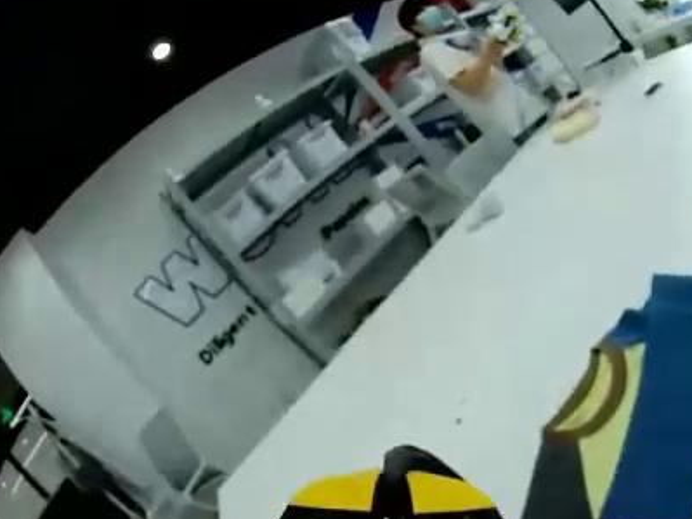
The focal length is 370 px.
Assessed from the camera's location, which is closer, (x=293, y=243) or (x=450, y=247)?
(x=450, y=247)

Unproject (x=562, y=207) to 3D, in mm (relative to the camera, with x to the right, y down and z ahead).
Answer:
(472, -128, 709)

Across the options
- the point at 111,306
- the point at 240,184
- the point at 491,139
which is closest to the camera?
the point at 491,139

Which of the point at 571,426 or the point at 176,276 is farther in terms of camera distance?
the point at 176,276

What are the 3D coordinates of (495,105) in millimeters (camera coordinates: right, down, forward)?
(650, -723, 1479)

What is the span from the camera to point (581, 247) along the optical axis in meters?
0.540

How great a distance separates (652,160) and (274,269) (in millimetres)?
2408

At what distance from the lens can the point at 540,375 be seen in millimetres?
396

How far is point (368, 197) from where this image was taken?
301.5 centimetres

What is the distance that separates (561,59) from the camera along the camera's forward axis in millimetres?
4008

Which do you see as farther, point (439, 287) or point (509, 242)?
point (439, 287)

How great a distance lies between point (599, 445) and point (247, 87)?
3.229 meters

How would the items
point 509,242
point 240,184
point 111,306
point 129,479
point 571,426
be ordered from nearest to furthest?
point 571,426 < point 509,242 < point 129,479 < point 111,306 < point 240,184

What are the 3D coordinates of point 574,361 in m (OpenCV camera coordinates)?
(0.272, 0.117, 0.366)

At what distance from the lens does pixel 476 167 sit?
1.393 m

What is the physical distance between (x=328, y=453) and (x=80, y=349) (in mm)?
2071

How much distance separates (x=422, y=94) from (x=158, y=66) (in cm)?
213.1

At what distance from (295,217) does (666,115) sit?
2.457 m

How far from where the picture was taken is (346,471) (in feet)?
1.727

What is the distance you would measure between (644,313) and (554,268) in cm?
25.1

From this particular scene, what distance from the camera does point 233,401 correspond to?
2381mm

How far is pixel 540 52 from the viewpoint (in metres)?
3.536

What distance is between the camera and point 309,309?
2077 mm
